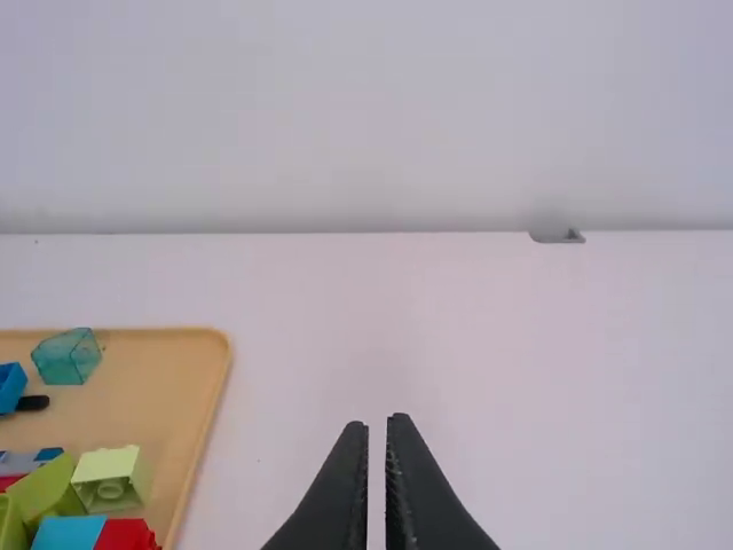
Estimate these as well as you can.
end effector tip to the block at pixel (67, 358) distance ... 33.6 centimetres
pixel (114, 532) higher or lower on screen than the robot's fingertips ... lower
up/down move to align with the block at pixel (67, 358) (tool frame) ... down 12.8 centimetres
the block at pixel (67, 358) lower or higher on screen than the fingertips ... higher
